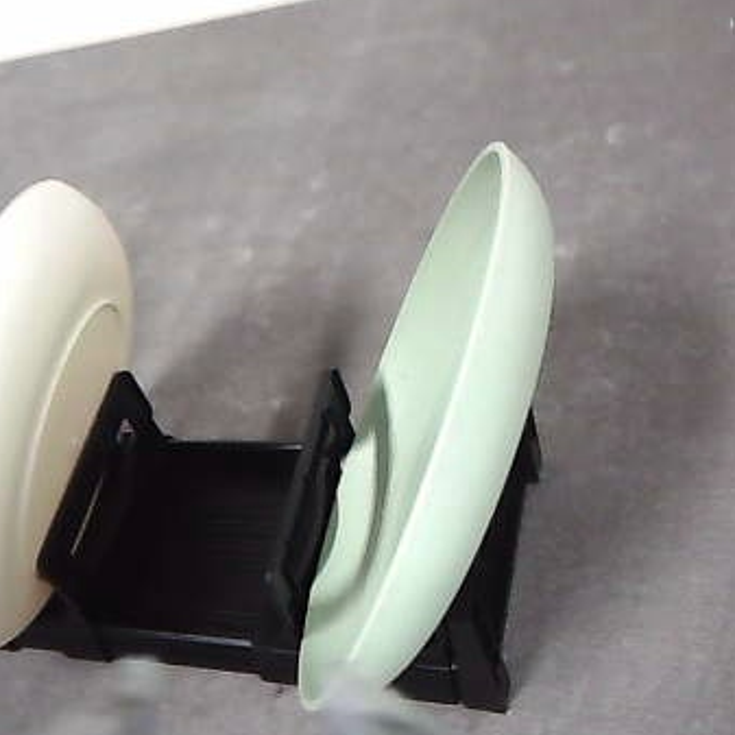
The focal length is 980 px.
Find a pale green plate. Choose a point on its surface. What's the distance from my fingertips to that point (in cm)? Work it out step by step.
Where the fingertips would meet: pixel (241, 692), depth ≈ 13.4 cm
Pale green plate: pixel (426, 467), depth ≈ 25.7 cm
Forward = object depth − fingertip depth = 25.7 − 13.4 = 12.3 cm
Right of the fingertips ≈ 4.8 cm
Down from the fingertips ≈ -3.5 cm
Straight-line distance = √(forward² + right² + down²) = √(12.3² + 4.8² + (-3.5)²) = 13.7 cm
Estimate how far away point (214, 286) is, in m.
0.577
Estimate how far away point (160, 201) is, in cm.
64.3
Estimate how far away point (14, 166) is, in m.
0.729
